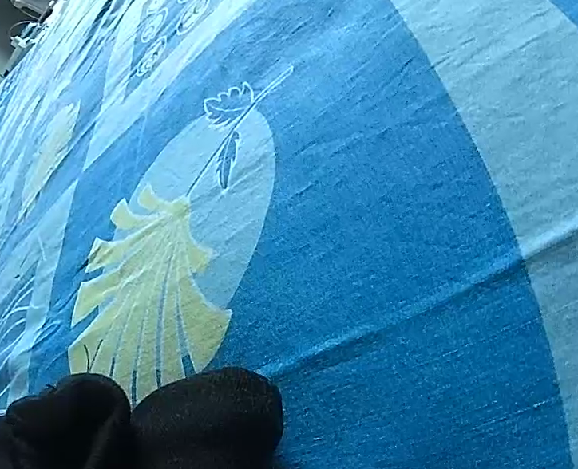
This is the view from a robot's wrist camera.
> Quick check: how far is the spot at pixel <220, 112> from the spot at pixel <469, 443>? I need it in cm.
About 16.4 cm apart.
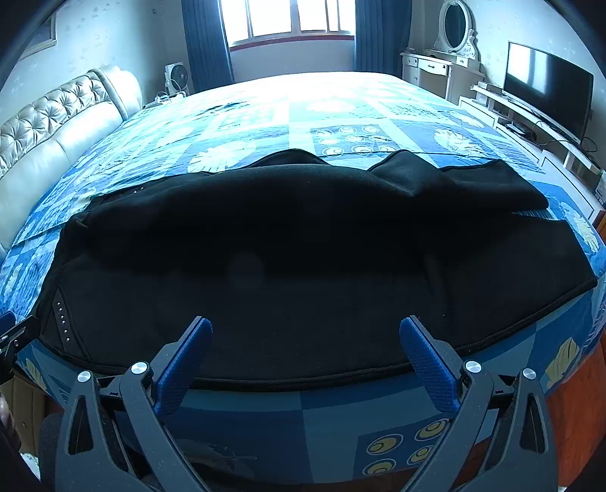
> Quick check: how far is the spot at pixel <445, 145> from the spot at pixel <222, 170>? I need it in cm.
About 40.3 cm apart.
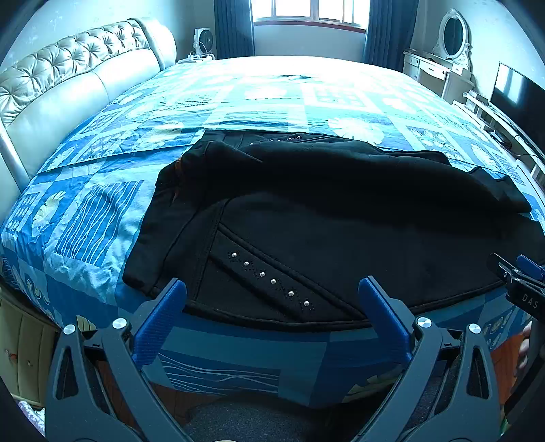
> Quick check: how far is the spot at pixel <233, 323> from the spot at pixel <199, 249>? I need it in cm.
About 7.9 cm apart.
